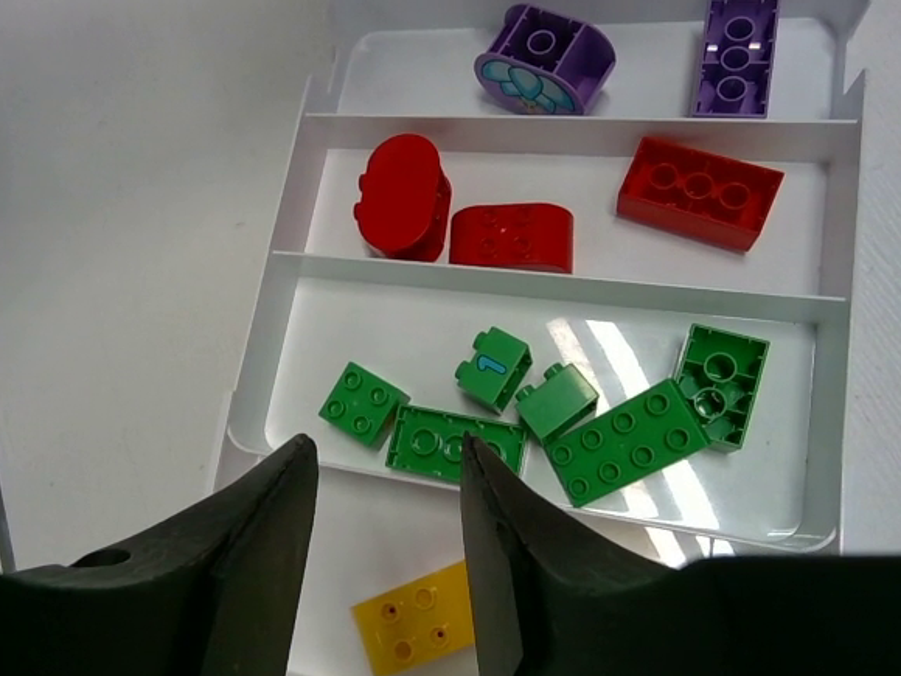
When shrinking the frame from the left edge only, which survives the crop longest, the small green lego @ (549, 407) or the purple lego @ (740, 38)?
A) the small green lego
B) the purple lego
B) the purple lego
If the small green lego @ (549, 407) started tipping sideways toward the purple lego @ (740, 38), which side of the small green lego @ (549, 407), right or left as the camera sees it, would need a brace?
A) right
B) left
A) right
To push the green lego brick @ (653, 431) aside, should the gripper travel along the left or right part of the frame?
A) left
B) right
B) right
